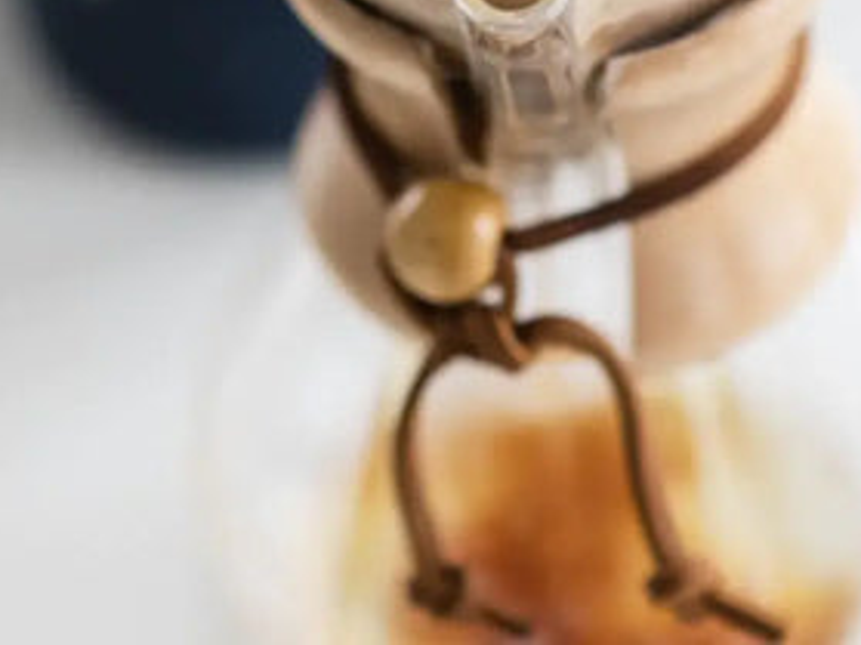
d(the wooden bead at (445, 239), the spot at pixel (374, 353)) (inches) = 4.2
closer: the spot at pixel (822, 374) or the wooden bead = wooden bead
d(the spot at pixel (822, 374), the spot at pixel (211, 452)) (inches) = 4.2
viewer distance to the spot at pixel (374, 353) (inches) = 24.5
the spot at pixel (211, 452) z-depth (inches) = 24.5
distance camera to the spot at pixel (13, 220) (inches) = 27.7
